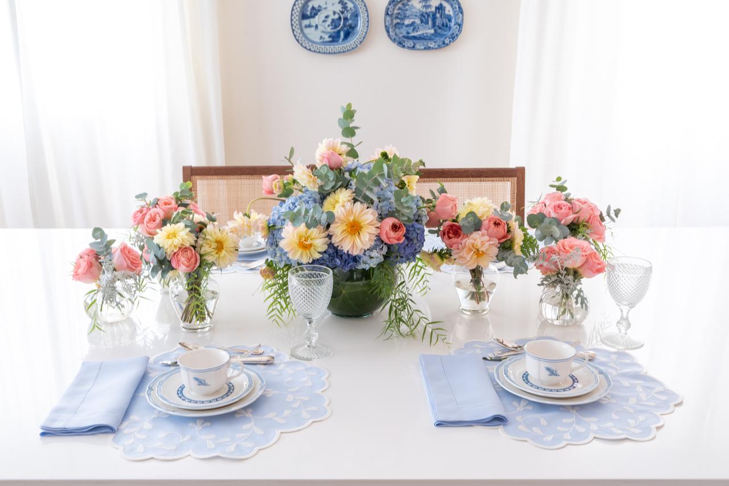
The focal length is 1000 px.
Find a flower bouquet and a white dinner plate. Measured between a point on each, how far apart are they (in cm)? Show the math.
Flower bouquet: at (351, 233), depth ≈ 194.6 cm
White dinner plate: at (555, 400), depth ≈ 174.3 cm
Difference in the image plane ≈ 46.6 cm
Depth difference = 194.6 - 174.3 = 20.3 cm
Total distance = √(difference in the image plane² + depth difference²) = √(46.6² + 20.3²) = 50.8 cm
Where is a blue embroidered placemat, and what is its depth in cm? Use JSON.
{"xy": [592, 418], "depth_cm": 170.5}
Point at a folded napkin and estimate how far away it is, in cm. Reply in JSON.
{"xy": [95, 398], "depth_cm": 175.8}
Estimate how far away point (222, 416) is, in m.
1.71
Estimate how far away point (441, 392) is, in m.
1.78
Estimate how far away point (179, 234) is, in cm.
199.6
